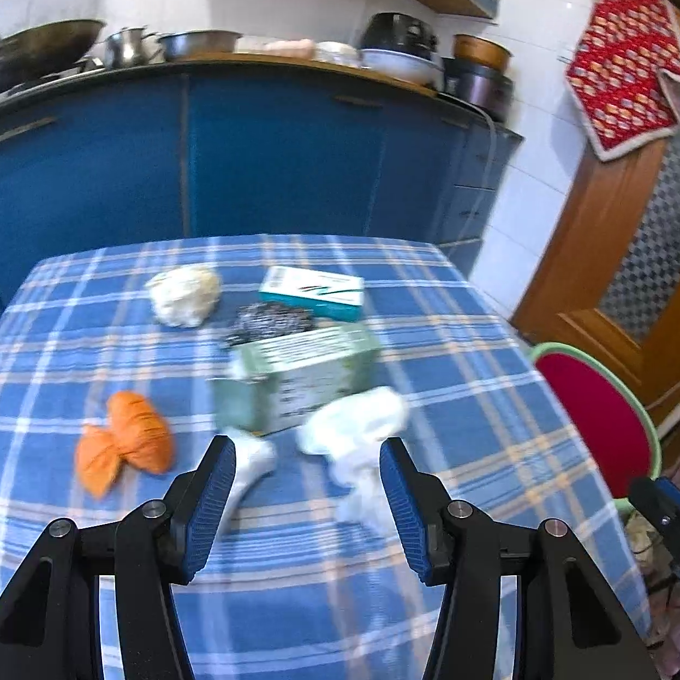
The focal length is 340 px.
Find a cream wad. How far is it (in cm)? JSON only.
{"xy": [185, 297], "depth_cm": 24.1}
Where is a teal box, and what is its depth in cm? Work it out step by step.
Pixel: (312, 291)
Edge pixels: (261, 284), (363, 301)
Size in pixels = sqrt((363 - 261)**2 + (301 - 284)**2) = 103 px
Real size ~ 9.2 cm
Depth = focal length * real size / size in pixels = 340 * 9.2 / 103 = 30.4 cm
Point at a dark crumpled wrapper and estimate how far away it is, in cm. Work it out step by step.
Pixel: (272, 322)
Edge pixels: (228, 328), (309, 311)
Size in pixels = sqrt((309 - 228)**2 + (328 - 311)**2) = 83 px
Real size ~ 6.3 cm
Depth = focal length * real size / size in pixels = 340 * 6.3 / 83 = 25.8 cm
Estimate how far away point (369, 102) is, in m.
0.56
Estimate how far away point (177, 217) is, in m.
0.53
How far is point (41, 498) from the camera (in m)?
0.15
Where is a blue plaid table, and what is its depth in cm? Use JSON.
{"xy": [45, 365], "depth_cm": 22.3}
